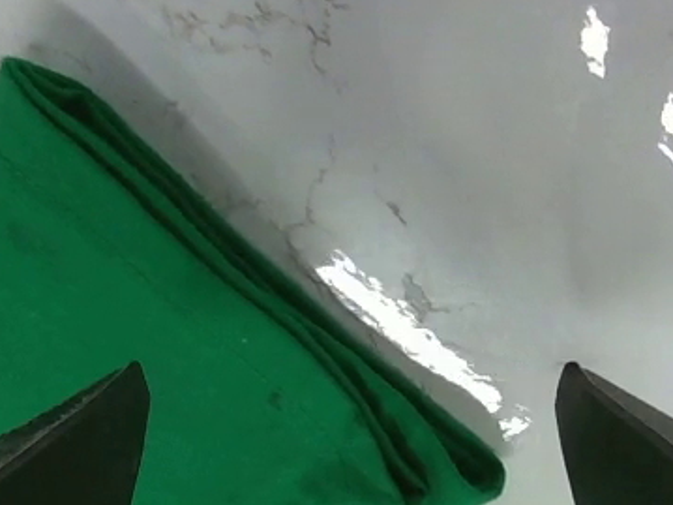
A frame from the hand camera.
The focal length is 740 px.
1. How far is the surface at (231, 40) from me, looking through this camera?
That's 158 mm.
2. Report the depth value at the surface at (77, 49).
It's 165 mm away.
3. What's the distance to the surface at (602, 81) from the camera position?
It's about 145 mm away.
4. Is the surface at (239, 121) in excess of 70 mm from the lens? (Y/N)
Y
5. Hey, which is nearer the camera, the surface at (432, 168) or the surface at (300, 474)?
The surface at (432, 168) is nearer.
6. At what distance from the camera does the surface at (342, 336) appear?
179 mm or so.
